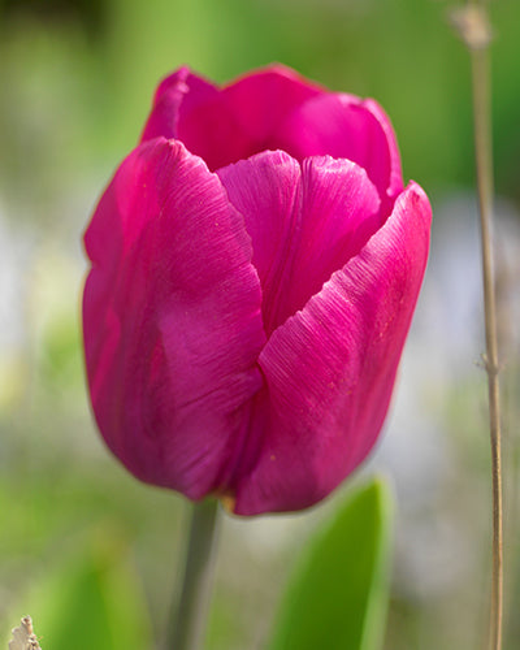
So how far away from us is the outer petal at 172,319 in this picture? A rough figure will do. About 20 cm.
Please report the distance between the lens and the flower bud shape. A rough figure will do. About 20 cm.
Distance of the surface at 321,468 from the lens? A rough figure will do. About 21 cm.
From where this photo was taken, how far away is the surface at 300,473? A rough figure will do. About 21 cm.
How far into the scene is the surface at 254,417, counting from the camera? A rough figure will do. About 21 cm.
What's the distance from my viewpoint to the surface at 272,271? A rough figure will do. About 21 cm.
